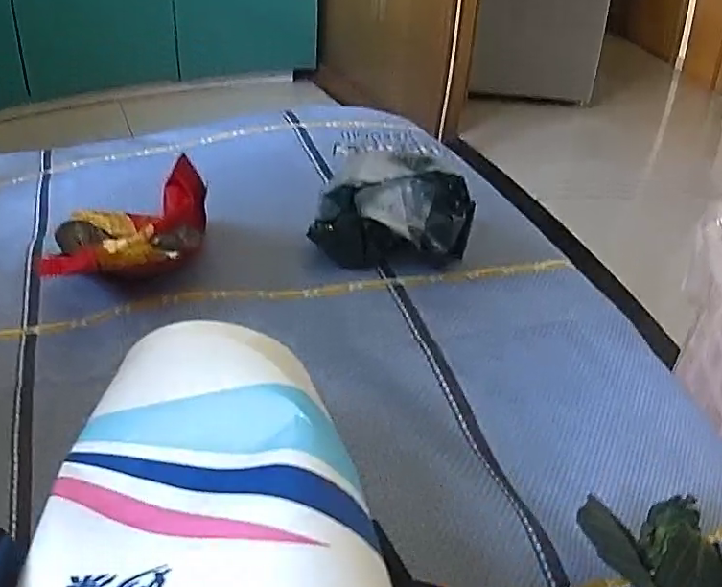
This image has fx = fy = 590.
Looking at this photo, what's the depth of the point at x=192, y=290? Tell me briefly.
Answer: It's roughly 25 centimeters from the lens.
Depth reading at the point at x=197, y=573? Tell me briefly.
Answer: The depth is 8 centimeters.
Judging from the image, how far is the point at x=308, y=564 from the point at x=192, y=290? Tell me briefly.
Answer: Approximately 19 centimeters.
How far does the camera sit from the point at x=220, y=576? Tell me briefly.
Answer: 8 centimeters, roughly.
Compute the depth of the point at x=271, y=513 in camera coordinates. Tell me briefly.
Answer: Close to 9 centimeters.
